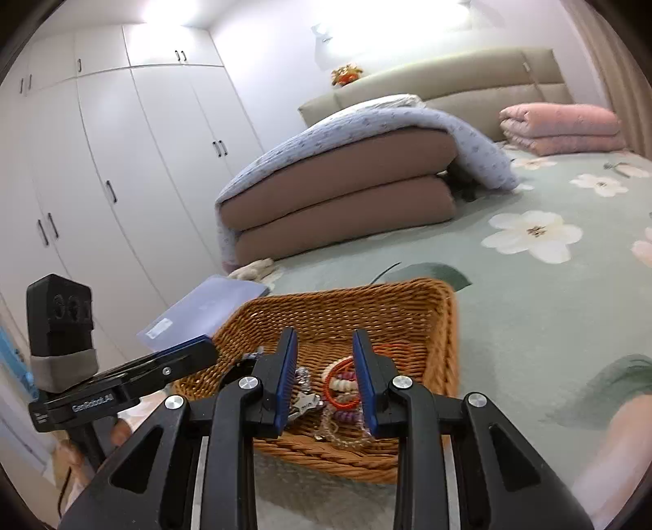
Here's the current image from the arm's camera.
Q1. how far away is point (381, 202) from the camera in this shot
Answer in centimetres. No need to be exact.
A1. 52 centimetres

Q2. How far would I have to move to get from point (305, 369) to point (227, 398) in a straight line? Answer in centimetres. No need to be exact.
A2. 18 centimetres

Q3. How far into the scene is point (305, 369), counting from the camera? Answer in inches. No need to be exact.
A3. 10 inches

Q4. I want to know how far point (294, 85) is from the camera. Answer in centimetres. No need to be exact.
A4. 151 centimetres

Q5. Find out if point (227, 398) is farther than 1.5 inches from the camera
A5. yes

